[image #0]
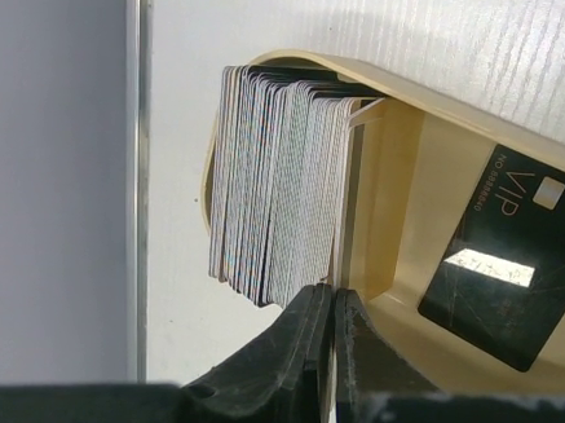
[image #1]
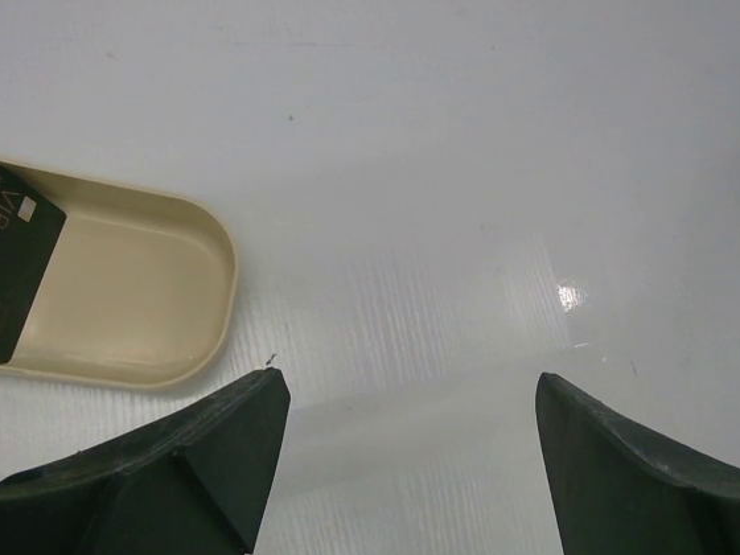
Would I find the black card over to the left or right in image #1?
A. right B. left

B

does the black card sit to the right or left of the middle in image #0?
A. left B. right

B

